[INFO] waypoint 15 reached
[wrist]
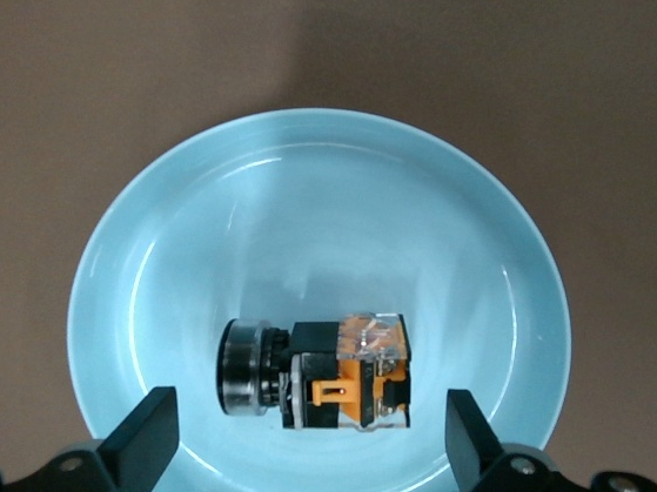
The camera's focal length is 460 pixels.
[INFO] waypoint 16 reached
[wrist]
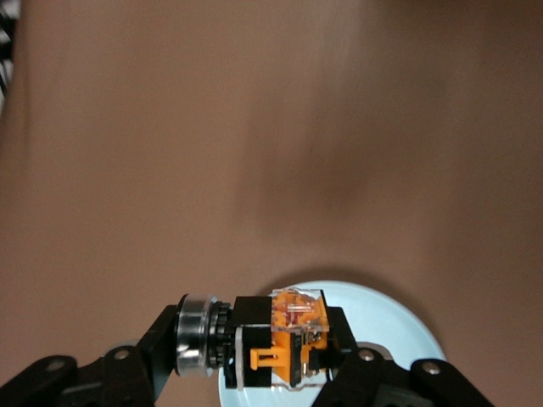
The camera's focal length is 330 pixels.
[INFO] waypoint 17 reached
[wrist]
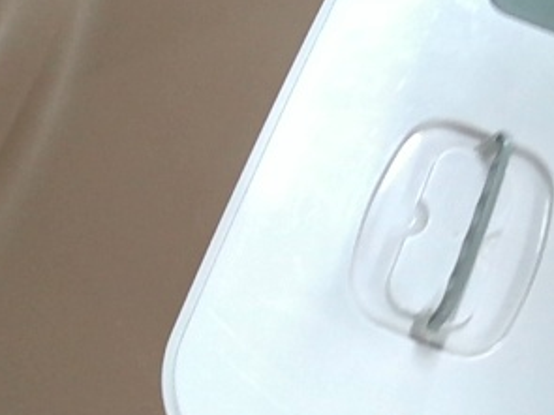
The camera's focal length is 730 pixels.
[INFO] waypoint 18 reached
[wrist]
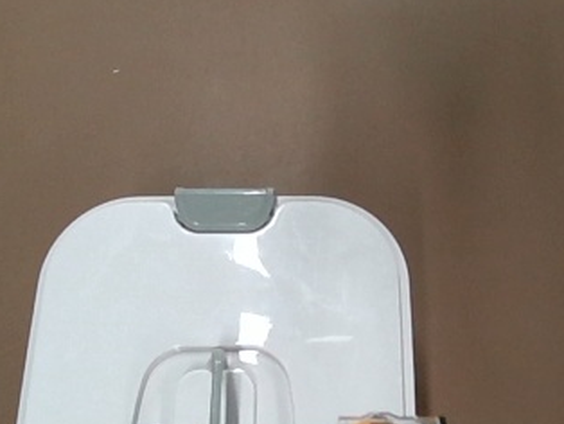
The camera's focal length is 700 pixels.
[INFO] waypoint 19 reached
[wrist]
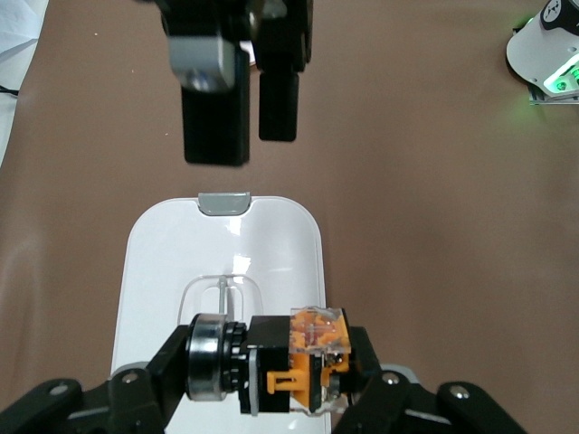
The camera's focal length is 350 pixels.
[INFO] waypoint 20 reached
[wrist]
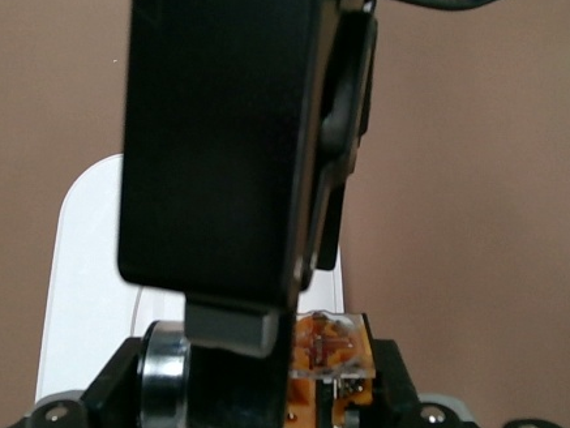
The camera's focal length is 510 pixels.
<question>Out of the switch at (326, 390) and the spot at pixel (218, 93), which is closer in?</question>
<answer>spot at pixel (218, 93)</answer>
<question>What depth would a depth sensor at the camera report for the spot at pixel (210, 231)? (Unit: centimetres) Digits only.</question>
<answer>9</answer>
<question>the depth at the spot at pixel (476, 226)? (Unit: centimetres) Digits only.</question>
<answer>58</answer>
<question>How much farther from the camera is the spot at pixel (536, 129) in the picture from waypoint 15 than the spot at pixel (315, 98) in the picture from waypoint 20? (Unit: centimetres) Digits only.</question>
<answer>8</answer>
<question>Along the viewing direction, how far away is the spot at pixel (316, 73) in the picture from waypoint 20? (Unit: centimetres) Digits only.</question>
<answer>8</answer>
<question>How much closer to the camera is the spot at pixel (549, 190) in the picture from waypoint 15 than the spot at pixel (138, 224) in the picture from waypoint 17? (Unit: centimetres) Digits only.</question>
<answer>39</answer>
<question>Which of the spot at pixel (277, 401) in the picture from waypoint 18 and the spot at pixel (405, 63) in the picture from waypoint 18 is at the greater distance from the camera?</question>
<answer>spot at pixel (405, 63) in the picture from waypoint 18</answer>
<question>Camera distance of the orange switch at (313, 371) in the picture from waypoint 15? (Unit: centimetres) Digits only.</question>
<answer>15</answer>
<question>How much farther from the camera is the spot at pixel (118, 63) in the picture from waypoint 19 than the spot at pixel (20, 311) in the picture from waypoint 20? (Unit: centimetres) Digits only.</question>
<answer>13</answer>
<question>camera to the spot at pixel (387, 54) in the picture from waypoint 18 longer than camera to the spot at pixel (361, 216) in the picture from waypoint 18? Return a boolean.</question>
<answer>true</answer>
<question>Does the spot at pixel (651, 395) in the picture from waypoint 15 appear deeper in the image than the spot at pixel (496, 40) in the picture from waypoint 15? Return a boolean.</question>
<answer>true</answer>
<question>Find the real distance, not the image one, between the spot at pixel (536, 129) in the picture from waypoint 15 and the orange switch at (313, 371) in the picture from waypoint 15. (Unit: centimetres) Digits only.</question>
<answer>12</answer>
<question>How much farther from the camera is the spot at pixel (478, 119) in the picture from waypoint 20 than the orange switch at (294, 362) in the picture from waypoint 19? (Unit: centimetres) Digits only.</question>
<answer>49</answer>
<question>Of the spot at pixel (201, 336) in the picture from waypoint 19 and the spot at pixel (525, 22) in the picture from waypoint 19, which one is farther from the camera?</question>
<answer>spot at pixel (525, 22) in the picture from waypoint 19</answer>
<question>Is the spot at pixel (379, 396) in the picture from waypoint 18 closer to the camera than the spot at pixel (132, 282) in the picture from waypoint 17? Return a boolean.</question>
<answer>true</answer>
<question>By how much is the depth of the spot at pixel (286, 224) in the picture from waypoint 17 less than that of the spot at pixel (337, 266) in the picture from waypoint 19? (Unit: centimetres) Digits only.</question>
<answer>18</answer>
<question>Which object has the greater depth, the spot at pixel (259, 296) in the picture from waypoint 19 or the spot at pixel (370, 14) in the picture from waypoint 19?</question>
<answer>spot at pixel (370, 14) in the picture from waypoint 19</answer>
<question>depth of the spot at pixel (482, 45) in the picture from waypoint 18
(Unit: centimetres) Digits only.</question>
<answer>66</answer>
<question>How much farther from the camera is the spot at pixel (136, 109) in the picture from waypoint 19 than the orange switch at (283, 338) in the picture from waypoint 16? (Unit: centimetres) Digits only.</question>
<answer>53</answer>
